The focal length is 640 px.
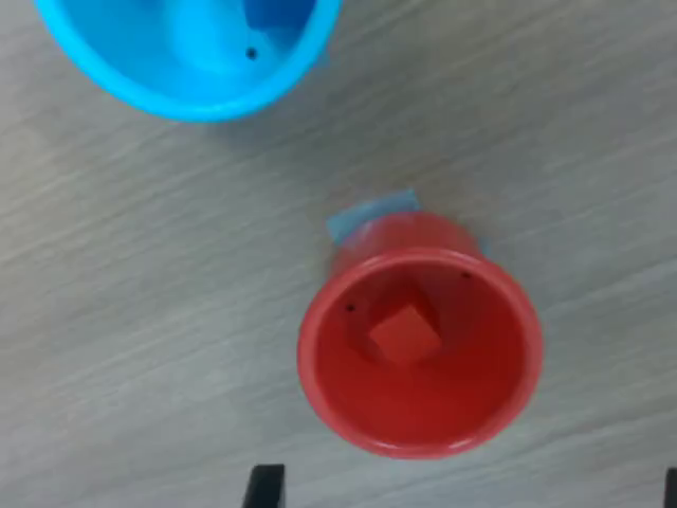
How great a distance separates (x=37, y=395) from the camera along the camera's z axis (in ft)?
1.156

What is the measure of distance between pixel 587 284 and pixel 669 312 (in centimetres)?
4.4

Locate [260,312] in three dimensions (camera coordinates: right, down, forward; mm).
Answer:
(-39, 29, 328)

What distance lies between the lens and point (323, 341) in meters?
0.270

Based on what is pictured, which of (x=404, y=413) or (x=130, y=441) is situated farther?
(x=130, y=441)

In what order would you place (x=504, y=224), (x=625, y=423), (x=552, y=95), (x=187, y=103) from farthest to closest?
(x=625, y=423)
(x=504, y=224)
(x=552, y=95)
(x=187, y=103)

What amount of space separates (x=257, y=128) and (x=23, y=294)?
0.149 m

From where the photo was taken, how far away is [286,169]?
0.978ft

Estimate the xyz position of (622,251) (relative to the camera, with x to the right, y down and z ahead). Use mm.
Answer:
(135, -2, 309)

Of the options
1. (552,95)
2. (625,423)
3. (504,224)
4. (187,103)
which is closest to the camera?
(187,103)

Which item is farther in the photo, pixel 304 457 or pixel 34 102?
pixel 304 457

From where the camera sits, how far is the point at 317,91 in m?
0.284

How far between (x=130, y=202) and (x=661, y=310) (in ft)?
0.860

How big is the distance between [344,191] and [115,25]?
119 mm

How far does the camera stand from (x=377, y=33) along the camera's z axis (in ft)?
0.897

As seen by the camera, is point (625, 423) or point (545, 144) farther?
point (625, 423)

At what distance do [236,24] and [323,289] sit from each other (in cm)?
11.6

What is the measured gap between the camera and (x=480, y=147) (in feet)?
0.956

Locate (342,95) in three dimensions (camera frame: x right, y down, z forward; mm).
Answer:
(2, -70, 284)

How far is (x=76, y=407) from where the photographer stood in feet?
1.164

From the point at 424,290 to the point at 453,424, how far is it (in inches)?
2.73

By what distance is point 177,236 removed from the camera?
313mm

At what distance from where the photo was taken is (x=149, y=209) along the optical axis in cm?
30.8
